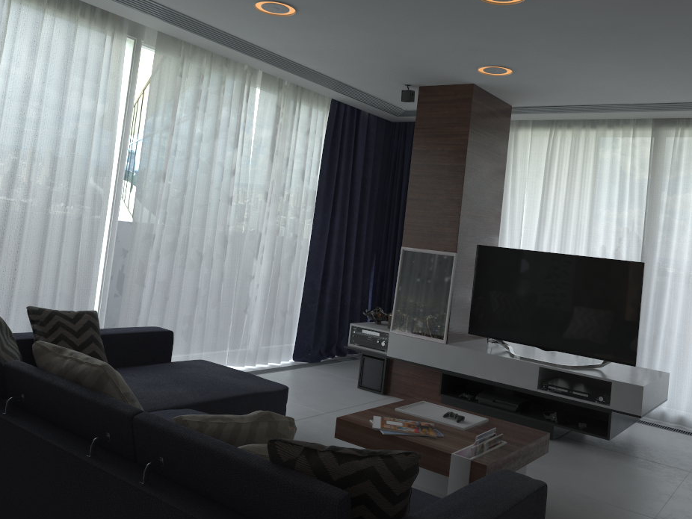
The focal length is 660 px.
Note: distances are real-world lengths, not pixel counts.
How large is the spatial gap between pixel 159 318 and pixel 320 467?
11.4 ft

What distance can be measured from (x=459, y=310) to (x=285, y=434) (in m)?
3.32

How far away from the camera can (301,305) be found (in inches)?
251

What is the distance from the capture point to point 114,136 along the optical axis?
4.55 metres

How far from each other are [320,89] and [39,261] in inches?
114

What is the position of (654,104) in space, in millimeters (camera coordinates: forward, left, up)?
(5120, -2429, 1222)

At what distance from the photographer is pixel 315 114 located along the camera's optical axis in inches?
244

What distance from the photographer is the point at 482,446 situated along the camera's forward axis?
121 inches

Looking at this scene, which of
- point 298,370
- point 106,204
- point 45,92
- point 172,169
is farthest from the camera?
point 298,370

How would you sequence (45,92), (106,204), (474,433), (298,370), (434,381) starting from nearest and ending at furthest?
(474,433)
(45,92)
(106,204)
(434,381)
(298,370)

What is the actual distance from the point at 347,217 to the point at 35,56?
3.44m

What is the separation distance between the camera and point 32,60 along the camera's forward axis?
13.0 ft

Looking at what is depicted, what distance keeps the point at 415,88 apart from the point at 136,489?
14.0 feet

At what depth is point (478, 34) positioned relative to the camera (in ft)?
12.9

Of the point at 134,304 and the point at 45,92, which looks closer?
the point at 45,92

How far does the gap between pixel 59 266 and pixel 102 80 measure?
129 cm

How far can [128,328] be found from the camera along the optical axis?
13.7 feet

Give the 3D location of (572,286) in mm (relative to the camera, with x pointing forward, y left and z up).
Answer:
(4788, -1622, -189)

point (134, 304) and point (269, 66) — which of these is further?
point (269, 66)

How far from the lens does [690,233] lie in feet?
18.3

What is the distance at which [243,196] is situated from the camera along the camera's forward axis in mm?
5568

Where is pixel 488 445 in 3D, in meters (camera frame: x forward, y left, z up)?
(3.12, -0.65, -0.84)
